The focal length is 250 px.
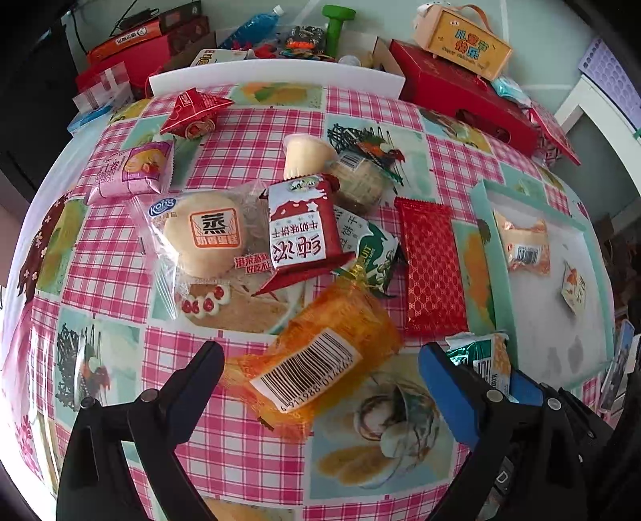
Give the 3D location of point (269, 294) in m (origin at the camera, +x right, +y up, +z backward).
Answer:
(-0.036, -0.013, -0.173)

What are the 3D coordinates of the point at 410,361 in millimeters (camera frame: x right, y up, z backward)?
(68, -64, -168)

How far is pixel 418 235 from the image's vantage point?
0.639ft

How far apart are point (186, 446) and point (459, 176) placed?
0.379 m

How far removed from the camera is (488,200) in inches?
7.89

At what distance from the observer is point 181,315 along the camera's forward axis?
159 millimetres

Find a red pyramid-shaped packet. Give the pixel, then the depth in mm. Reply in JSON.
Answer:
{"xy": [192, 112], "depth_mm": 173}

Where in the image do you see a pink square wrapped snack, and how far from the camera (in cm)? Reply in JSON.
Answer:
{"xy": [130, 172], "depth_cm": 16.1}

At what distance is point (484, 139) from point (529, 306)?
25.7 centimetres

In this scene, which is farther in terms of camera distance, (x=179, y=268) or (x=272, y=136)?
(x=272, y=136)

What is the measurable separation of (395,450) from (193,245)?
0.642 ft

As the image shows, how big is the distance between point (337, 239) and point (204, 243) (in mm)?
78

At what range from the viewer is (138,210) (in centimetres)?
12.9

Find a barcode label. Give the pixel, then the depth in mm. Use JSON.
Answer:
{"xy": [321, 361], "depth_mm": 120}

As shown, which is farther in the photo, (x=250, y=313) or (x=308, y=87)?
(x=308, y=87)

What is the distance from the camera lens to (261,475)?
0.128m

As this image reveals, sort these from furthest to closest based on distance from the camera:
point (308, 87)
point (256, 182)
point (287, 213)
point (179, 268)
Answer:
point (308, 87) > point (256, 182) > point (287, 213) > point (179, 268)

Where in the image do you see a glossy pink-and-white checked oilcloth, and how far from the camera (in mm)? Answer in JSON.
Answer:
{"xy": [248, 473], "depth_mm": 127}

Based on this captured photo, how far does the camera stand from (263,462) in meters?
0.132

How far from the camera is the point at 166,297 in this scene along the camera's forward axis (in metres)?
0.162

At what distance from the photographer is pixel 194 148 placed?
0.214 m
